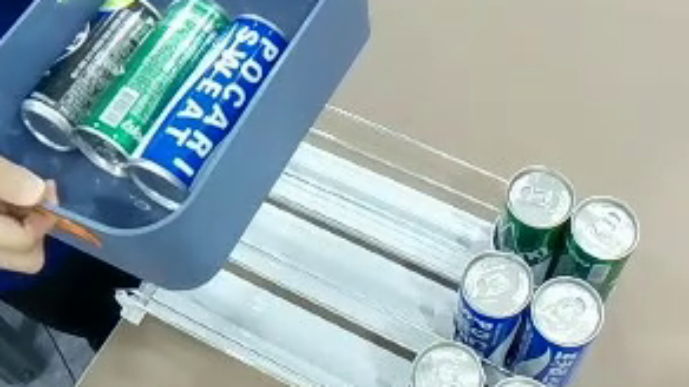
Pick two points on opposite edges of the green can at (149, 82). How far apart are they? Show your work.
Physical size: about 13.8 cm
Opposite edges: (91, 160), (210, 1)
Apparent size = sqrt((210 - 91)^2 + (160 - 1)^2) = 199 px
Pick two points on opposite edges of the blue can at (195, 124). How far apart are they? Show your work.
Physical size: about 14.5 cm
Opposite edges: (148, 194), (266, 21)
Apparent size = sqrt((266 - 148)^2 + (194 - 21)^2) = 209 px
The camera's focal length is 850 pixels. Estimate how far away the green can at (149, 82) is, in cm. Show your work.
Distance = focal length * physical size / apparent size = 850 * 13.8 / 199 = 58.9 cm
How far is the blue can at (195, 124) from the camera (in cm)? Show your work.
Distance = focal length * physical size / apparent size = 850 * 14.5 / 209 = 59.0 cm
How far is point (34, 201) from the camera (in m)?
0.496
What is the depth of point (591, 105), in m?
0.776
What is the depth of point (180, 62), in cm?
55.7
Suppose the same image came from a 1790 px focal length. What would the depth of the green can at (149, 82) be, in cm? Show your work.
Distance = focal length * physical size / apparent size = 1790 * 13.8 / 199 = 124.1 cm
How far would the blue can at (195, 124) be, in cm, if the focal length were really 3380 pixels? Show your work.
Distance = focal length * physical size / apparent size = 3380 * 14.5 / 209 = 234.5 cm
